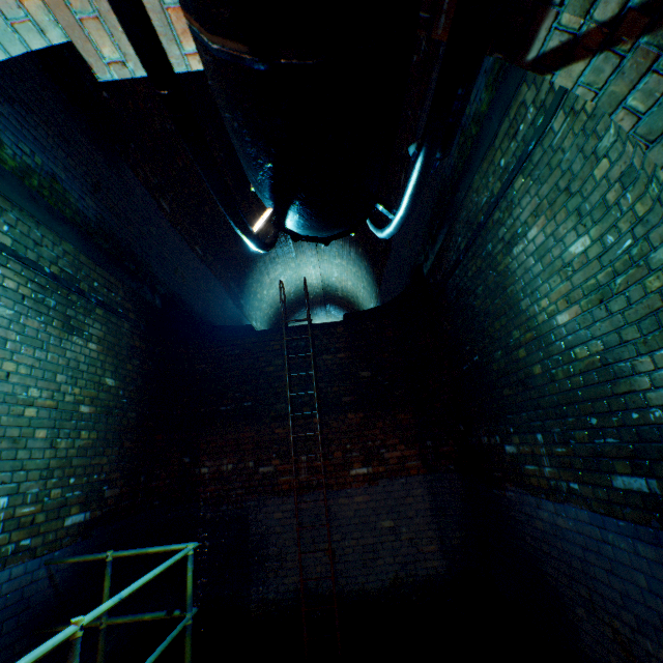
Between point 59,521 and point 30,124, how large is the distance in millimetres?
4061

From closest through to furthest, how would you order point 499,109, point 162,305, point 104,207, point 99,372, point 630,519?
point 630,519 → point 499,109 → point 99,372 → point 104,207 → point 162,305

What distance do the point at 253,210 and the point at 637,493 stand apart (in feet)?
31.8

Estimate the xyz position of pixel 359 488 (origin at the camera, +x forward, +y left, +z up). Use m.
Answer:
(5.06, -0.44, -2.40)

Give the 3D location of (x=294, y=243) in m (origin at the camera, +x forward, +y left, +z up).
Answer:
(11.73, 1.30, 3.10)

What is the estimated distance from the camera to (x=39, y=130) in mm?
3578

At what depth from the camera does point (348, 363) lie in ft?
18.7

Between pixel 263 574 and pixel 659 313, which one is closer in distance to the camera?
pixel 659 313

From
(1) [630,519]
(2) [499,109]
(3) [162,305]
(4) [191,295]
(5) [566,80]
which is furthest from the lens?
(4) [191,295]

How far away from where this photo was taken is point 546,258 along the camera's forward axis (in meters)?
2.56

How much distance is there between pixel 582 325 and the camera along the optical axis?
7.44 ft

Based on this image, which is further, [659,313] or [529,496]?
[529,496]

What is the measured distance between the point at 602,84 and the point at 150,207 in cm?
623

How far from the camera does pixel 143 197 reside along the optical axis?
5539 millimetres

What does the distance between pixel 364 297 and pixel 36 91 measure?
36.5ft

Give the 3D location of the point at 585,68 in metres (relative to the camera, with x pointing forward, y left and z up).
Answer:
(1.25, -0.96, 0.99)

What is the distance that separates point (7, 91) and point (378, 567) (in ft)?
23.1

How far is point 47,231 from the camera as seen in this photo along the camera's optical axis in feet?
11.6

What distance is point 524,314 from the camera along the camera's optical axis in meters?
2.92

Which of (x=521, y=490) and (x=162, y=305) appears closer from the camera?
(x=521, y=490)

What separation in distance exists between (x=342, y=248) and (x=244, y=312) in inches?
161

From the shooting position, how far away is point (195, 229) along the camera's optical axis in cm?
754

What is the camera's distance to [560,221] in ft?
7.73
